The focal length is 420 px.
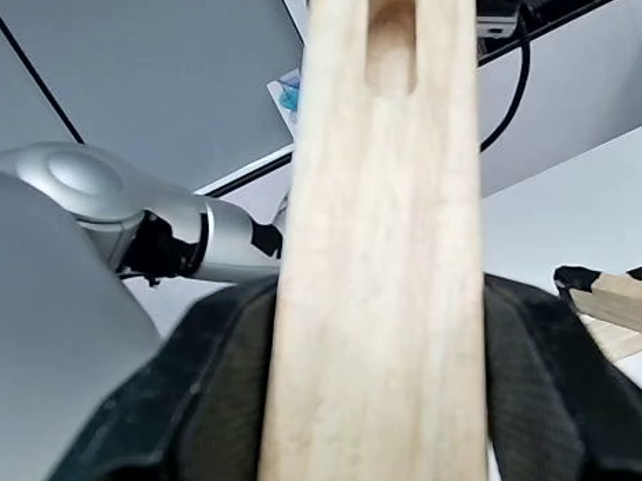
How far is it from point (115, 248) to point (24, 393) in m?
0.13

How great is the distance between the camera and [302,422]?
0.234ft

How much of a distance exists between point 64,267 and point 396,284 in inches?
7.09

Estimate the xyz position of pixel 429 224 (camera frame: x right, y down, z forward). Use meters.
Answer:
(0.022, -0.003, 0.082)

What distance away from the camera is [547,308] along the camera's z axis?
0.06 meters

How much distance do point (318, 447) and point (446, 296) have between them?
0.04m

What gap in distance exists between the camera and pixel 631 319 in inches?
7.73

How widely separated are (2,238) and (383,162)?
18.2 cm

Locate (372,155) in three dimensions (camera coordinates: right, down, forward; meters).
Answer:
(0.011, -0.018, 0.088)

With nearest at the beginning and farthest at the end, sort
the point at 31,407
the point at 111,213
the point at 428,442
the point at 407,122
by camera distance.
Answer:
1. the point at 428,442
2. the point at 407,122
3. the point at 31,407
4. the point at 111,213

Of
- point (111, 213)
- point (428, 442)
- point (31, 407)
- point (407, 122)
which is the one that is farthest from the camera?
point (111, 213)

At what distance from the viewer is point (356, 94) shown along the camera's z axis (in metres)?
0.09

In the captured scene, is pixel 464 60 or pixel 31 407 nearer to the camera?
pixel 464 60

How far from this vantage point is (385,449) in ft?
0.22

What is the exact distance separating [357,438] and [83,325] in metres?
0.16

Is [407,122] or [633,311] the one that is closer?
[407,122]

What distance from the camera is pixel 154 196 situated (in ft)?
1.01

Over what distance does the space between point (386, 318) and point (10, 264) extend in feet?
0.59

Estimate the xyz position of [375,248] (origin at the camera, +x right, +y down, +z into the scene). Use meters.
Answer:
(0.011, 0.002, 0.082)

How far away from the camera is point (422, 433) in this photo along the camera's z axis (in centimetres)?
6.8

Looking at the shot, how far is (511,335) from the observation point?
0.07m

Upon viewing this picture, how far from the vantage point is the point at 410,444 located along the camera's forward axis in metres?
0.07
